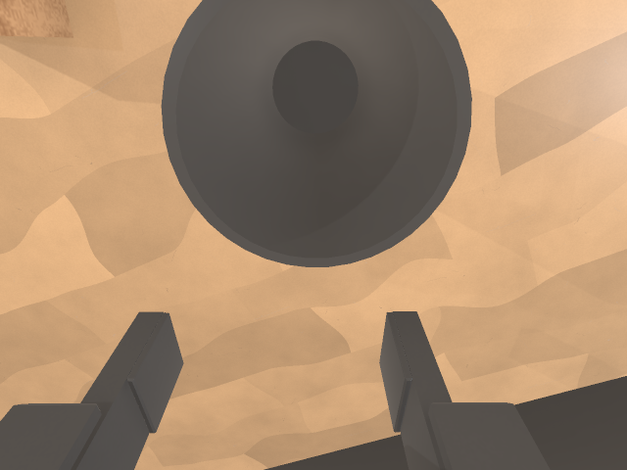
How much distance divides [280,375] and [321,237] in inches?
8.17

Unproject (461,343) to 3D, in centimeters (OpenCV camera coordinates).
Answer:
(11.1, 8.1, 24.9)

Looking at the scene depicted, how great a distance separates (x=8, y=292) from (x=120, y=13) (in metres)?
0.200

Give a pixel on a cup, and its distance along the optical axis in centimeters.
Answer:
(316,122), 16.6 centimeters

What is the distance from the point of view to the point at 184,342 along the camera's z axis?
0.819ft

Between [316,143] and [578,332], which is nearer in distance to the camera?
[316,143]

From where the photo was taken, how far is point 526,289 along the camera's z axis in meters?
0.224

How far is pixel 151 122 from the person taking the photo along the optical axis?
17.1 centimetres

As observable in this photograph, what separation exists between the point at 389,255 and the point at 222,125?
142mm

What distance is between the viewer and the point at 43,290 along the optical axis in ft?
0.739

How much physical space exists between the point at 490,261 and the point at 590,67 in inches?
4.44

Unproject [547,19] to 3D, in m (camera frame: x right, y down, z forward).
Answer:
(0.104, -0.096, 0.148)

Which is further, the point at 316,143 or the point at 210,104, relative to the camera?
the point at 316,143

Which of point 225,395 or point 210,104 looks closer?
point 210,104

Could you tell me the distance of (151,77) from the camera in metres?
0.160

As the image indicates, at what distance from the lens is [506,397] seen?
28.1cm

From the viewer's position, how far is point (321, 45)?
0.150 m

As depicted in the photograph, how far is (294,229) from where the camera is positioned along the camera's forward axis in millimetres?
99
